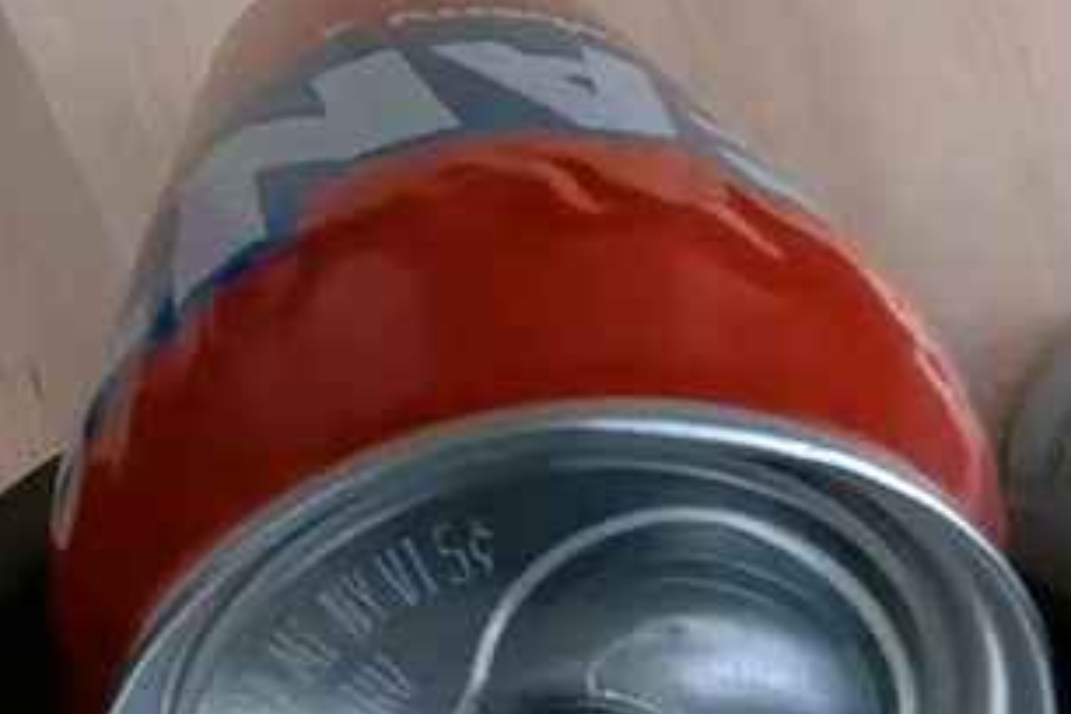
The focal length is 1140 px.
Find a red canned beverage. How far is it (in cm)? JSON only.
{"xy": [547, 628], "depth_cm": 6.4}
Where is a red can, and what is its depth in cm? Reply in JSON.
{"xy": [470, 232], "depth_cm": 6.6}
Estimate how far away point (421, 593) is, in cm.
6.2
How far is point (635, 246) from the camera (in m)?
0.065
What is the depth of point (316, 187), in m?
0.074
